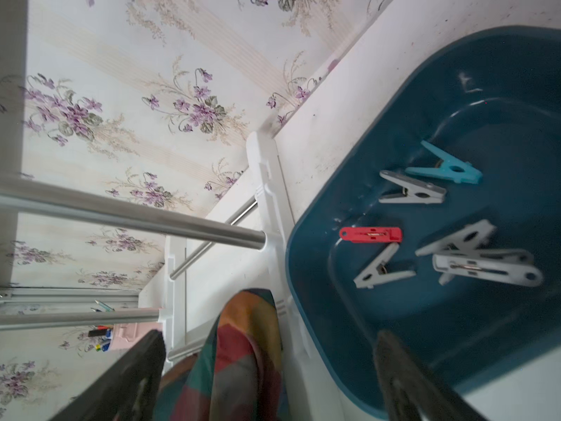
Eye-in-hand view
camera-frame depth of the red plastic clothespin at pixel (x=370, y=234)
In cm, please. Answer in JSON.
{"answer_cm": 24.2}
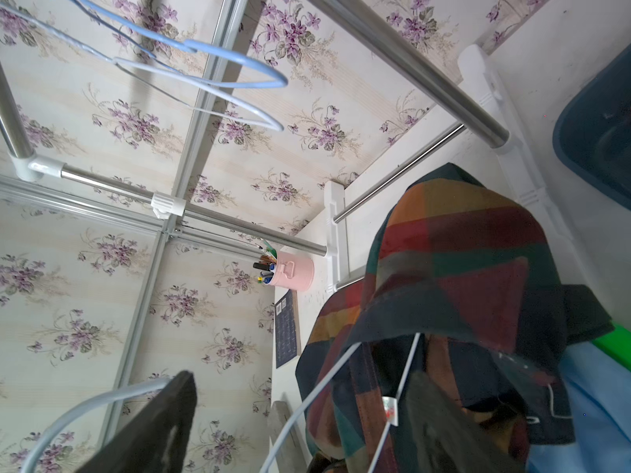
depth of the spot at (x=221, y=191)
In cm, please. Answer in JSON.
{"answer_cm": 73.5}
